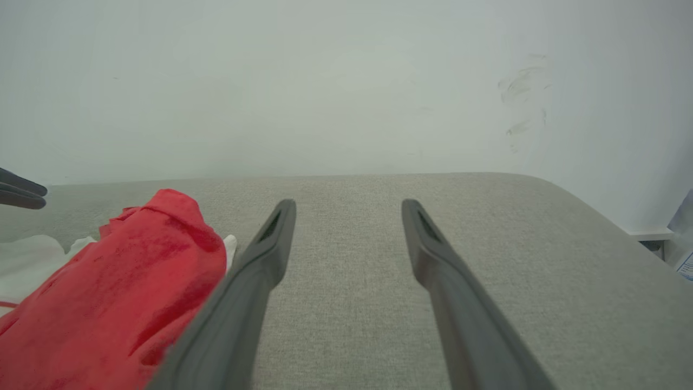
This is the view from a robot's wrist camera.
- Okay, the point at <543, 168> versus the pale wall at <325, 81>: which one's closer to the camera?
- The pale wall at <325, 81>.
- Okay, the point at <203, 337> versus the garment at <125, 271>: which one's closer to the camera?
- The point at <203, 337>.
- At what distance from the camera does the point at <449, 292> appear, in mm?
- 71 millimeters, roughly.
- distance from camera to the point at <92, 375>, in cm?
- I'd estimate 11.9 centimeters.
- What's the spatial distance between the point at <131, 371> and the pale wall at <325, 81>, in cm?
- Approximately 51.0 centimeters.
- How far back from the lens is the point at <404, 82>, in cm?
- Approximately 51.9 centimeters.
